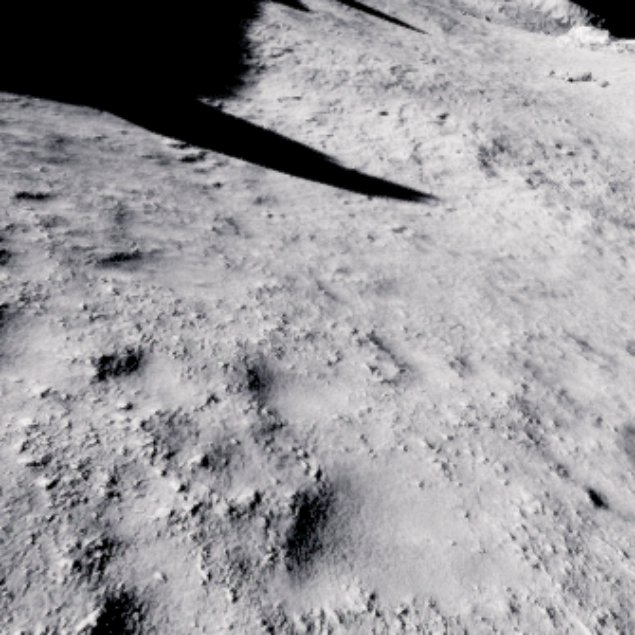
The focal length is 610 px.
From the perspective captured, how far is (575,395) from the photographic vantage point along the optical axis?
742 cm

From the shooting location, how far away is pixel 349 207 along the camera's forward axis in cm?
1418

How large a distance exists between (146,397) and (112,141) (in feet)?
32.9

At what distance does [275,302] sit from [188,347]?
6.76 feet

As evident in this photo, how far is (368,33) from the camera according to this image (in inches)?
1850

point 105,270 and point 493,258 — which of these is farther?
point 493,258

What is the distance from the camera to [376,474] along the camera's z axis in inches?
178

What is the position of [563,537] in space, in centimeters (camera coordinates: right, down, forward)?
(179, 157, 456)

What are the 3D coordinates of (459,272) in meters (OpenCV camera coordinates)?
(2.71, -0.91, 11.47)

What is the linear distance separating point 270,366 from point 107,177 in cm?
616

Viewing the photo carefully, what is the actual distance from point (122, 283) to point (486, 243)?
1038 centimetres

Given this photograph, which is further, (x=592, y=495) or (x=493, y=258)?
(x=493, y=258)

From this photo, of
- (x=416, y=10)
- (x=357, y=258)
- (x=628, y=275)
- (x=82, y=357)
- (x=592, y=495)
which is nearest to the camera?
(x=82, y=357)

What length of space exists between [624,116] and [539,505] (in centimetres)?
4465

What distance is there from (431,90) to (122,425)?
105 ft

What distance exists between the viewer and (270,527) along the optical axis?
362cm

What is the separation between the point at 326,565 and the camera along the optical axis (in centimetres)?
349

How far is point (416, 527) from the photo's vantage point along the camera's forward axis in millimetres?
4084

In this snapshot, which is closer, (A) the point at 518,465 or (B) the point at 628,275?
(A) the point at 518,465

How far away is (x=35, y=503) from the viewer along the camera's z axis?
3.16m

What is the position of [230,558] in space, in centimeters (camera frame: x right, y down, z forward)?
(-45, 124, 330)

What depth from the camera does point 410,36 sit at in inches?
2104

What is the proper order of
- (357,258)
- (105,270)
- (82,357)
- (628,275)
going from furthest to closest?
(628,275) > (357,258) > (105,270) > (82,357)
